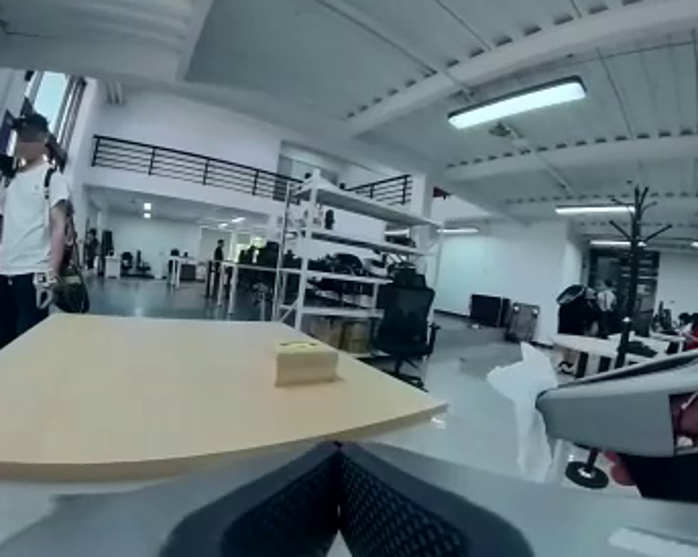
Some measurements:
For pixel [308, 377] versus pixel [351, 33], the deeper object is pixel [351, 33].
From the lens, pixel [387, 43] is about 6.8 ft away.
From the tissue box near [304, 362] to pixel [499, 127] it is 9.1 ft.
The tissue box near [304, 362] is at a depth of 2.2 ft.
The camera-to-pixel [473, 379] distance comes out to 10.7 ft.
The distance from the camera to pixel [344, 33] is 6.6 ft.
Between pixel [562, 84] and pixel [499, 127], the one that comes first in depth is pixel [562, 84].
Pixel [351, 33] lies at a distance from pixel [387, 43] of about 1.0 ft.
